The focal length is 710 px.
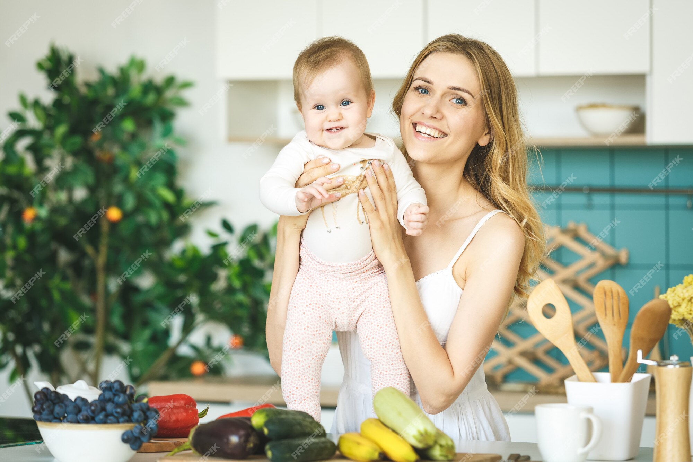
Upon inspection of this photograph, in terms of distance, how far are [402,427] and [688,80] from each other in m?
1.96

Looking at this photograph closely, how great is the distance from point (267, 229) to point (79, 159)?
2.65 feet

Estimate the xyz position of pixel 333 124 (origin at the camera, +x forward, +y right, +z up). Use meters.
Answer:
(1.25, -0.02, 0.19)

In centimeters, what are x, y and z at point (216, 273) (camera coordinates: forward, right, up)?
(280, -51, -17)

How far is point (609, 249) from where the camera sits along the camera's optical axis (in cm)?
265

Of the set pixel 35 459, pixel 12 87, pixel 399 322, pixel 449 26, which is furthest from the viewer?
pixel 12 87

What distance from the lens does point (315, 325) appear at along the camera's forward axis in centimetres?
127

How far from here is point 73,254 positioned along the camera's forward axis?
296cm

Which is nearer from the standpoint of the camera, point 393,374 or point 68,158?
point 393,374

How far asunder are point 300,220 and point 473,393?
50 centimetres

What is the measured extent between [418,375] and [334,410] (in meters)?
1.22

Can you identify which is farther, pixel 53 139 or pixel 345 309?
pixel 53 139

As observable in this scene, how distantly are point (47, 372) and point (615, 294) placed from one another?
243 centimetres

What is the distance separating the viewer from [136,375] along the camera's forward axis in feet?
9.50

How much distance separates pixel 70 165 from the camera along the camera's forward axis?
2871 millimetres

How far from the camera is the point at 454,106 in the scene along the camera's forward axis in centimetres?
135

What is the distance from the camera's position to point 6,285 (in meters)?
2.79

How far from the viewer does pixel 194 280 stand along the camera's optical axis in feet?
9.21

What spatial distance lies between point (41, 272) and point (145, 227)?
440mm

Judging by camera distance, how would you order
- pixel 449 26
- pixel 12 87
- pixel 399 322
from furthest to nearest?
1. pixel 12 87
2. pixel 449 26
3. pixel 399 322

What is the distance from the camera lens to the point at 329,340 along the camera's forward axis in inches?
50.8

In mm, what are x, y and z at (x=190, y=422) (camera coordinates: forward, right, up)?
(1146, -251, -307)
